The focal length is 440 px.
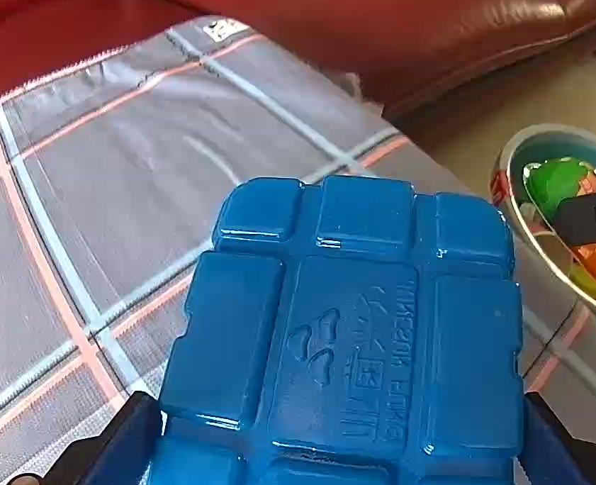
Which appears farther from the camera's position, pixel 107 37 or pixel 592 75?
pixel 592 75

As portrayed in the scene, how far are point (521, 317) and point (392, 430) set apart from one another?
4.5 centimetres

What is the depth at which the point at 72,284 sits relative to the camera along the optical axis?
0.19 meters

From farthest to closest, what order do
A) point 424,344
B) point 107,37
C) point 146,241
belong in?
point 107,37 > point 146,241 > point 424,344

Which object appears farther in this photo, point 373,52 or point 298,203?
point 373,52

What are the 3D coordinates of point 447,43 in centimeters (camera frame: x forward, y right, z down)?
(54.1, 20.2, -28.3)

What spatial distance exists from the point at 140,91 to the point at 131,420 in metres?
0.26

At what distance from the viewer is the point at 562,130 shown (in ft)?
1.19

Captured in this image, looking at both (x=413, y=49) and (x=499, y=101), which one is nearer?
(x=413, y=49)

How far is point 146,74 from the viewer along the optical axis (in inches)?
11.68

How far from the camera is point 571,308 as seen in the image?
0.628 ft

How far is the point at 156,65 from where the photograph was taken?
11.92 inches

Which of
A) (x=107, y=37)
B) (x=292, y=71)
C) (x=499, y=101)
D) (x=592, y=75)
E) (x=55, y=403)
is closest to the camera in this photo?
(x=55, y=403)

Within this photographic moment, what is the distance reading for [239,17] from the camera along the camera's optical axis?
49.8 cm

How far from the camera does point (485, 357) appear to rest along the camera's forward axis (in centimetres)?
9.5

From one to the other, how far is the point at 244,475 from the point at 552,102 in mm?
1433

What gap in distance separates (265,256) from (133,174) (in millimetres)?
153

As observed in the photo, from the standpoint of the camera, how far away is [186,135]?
25.6cm

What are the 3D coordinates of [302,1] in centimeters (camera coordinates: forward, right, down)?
(52.4, 0.0, -32.6)

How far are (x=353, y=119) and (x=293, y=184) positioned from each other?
15.5 cm

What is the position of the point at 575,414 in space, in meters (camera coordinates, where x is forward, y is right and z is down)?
(0.159, 0.127, 0.077)

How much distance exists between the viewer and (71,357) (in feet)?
0.56

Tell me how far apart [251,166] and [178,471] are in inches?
7.03
